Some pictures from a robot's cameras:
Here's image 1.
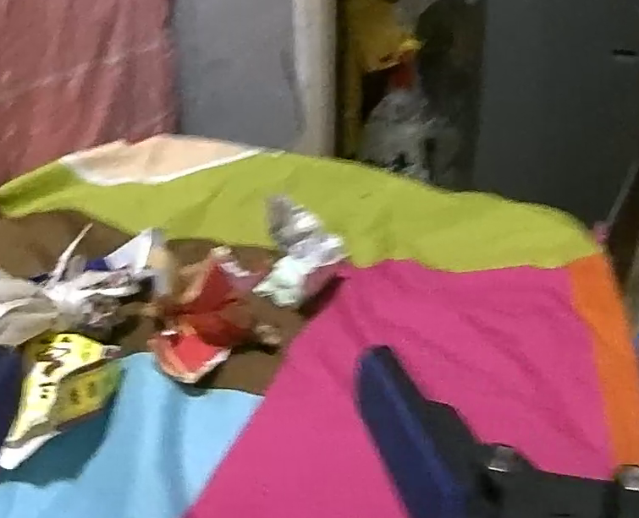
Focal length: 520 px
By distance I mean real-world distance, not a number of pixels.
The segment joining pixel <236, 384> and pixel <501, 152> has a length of 1.115m.
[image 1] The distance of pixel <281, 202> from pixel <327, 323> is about 0.093m.
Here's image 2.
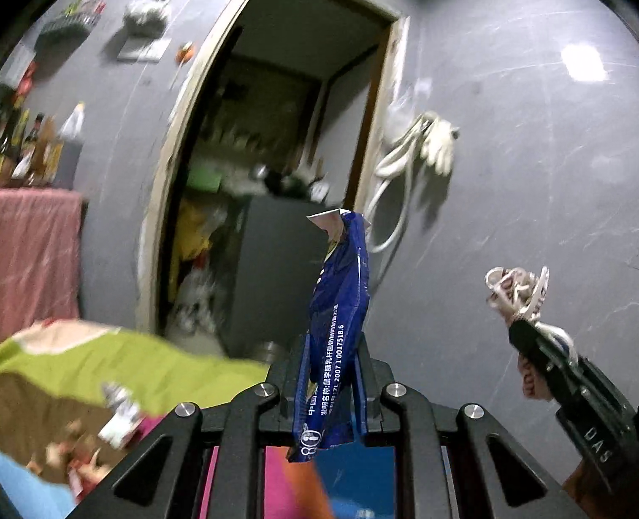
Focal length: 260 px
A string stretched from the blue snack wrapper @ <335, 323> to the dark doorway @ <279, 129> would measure 2.176m.
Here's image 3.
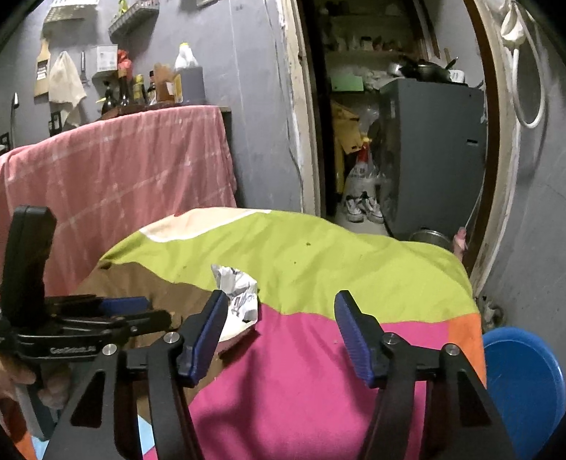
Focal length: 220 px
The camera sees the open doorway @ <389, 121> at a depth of 0.965m.
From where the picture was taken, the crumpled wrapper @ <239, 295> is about 0.195m away.
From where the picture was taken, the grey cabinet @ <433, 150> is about 0.789m away.
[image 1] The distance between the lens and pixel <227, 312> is 0.251m.
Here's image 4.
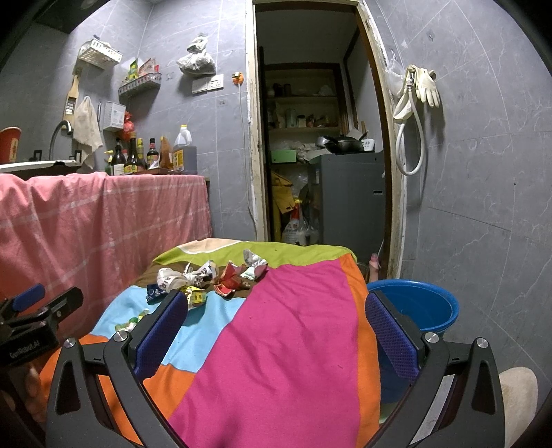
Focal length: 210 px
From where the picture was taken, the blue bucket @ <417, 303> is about 0.466m away.
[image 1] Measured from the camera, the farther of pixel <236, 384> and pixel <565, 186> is pixel <565, 186>.
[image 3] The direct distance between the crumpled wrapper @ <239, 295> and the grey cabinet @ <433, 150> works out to 1.019m.
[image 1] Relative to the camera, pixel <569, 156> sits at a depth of 1.177m.
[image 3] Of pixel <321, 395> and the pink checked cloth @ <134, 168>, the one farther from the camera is the pink checked cloth @ <134, 168>.
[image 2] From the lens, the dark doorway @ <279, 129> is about 1.943m away.
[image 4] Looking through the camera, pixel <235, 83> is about 0.849m away.
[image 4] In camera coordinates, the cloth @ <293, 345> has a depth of 0.231m.
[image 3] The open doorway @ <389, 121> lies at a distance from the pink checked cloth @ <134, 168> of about 1.130m.
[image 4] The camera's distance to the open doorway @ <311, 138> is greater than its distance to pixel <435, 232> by 1.302m.
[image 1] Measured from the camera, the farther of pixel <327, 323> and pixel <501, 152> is pixel <501, 152>.
